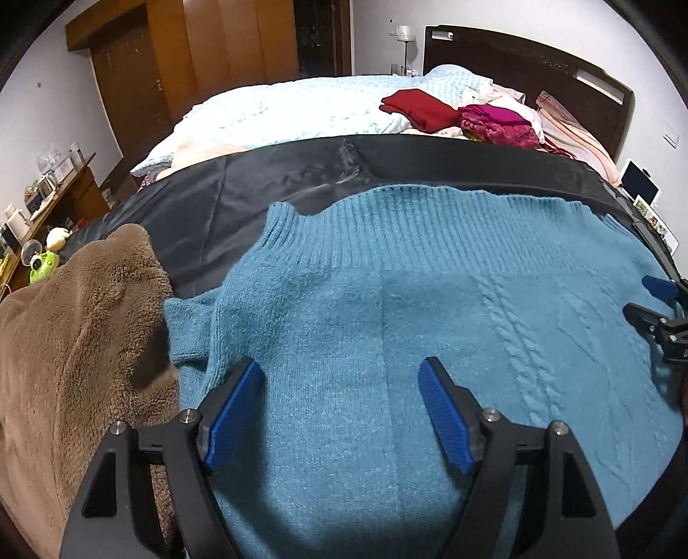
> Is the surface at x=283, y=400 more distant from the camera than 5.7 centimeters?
yep
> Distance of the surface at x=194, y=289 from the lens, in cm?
17.4 centimeters.
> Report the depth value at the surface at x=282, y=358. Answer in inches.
Depth: 4.6 inches.
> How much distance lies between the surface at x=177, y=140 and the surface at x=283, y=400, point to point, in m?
approx 0.916 meters
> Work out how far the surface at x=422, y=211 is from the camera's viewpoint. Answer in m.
It's about 0.176 meters away.
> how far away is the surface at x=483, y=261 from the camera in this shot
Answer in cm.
It's about 15.5 centimeters away.
